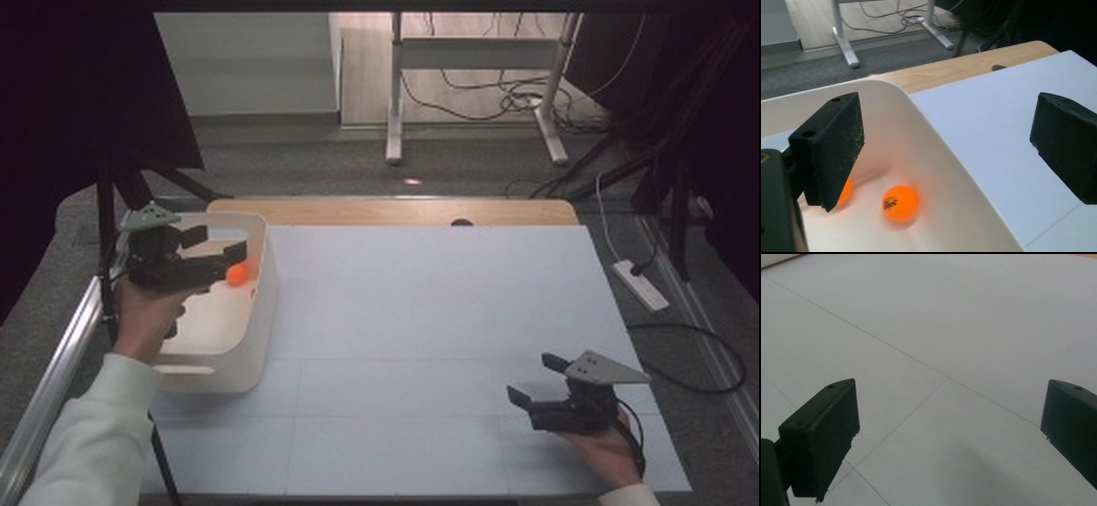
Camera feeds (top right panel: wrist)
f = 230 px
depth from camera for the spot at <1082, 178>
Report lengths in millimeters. 77 mm.
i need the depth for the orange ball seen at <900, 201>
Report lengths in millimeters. 261 mm.
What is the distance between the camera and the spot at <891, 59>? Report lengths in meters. 1.709 m.
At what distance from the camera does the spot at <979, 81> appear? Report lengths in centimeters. 48.4 cm.
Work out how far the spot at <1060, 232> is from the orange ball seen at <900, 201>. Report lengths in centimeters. 21.1 cm.
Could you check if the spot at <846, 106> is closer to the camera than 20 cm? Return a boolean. True
